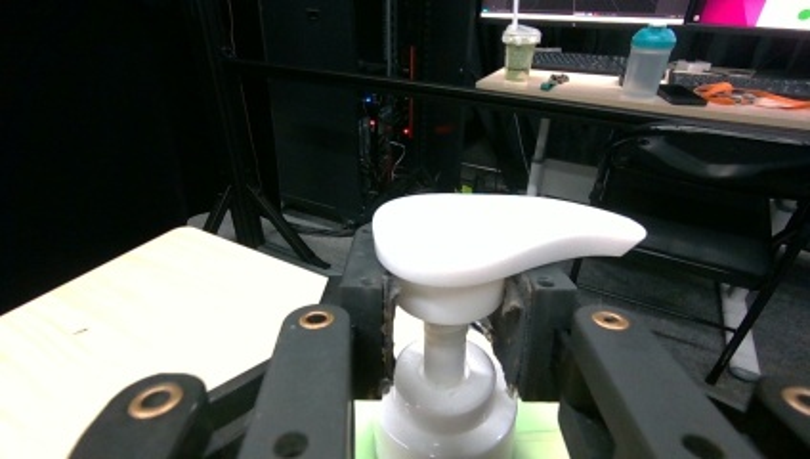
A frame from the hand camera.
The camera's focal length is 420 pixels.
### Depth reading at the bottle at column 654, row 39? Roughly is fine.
about 912 mm

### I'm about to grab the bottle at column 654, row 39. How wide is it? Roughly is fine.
about 80 mm

